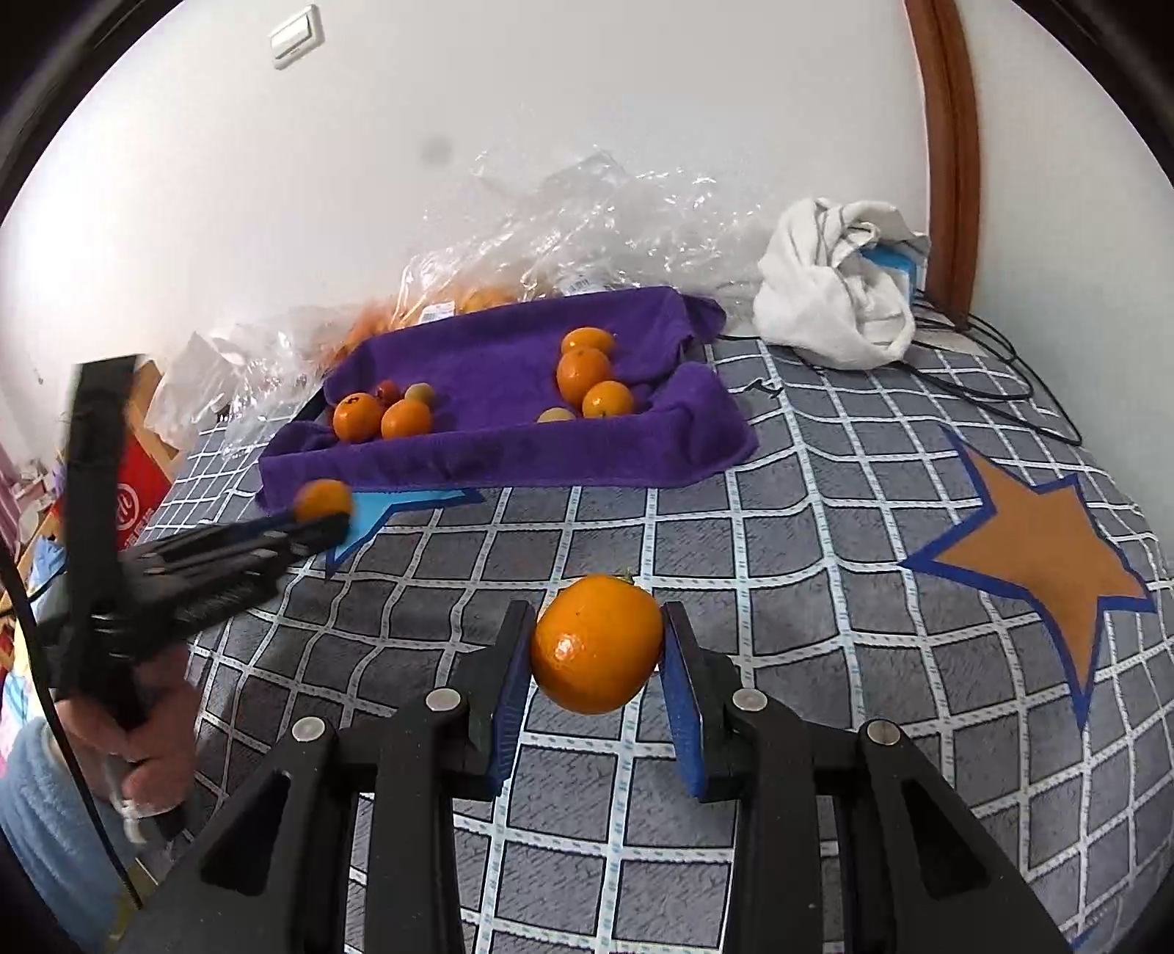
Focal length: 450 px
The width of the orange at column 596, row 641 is 29 mm.
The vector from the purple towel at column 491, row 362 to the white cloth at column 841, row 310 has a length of 292 mm.
